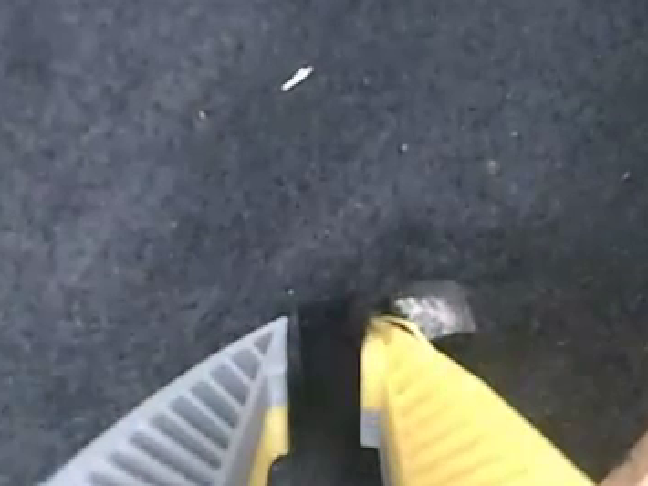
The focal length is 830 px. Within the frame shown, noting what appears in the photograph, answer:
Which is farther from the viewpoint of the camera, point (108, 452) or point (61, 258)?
point (61, 258)

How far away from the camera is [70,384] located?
0.413ft

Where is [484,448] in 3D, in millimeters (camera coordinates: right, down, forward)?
(19, 24, 99)

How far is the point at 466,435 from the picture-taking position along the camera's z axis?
3.97 inches

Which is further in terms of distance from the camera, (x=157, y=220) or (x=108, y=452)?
(x=157, y=220)

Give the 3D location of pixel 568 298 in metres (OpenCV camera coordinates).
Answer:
(0.037, 0.008, 0.125)

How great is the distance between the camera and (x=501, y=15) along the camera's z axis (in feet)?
0.37

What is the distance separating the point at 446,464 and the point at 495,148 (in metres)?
0.05

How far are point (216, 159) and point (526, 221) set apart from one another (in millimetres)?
46

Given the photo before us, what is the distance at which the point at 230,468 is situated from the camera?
97 millimetres

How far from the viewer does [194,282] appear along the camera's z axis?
122mm

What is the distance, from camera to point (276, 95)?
115 millimetres

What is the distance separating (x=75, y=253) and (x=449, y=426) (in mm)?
58

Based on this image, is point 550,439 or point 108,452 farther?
point 550,439

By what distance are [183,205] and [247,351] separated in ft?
0.07

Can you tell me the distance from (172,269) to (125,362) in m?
0.02

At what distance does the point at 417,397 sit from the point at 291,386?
0.03m

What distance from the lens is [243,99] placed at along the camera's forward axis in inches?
4.53

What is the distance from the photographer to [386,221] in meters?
0.12

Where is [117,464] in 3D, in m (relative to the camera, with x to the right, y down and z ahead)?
(-0.024, 0.025, 0.096)

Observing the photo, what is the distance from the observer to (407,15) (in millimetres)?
112
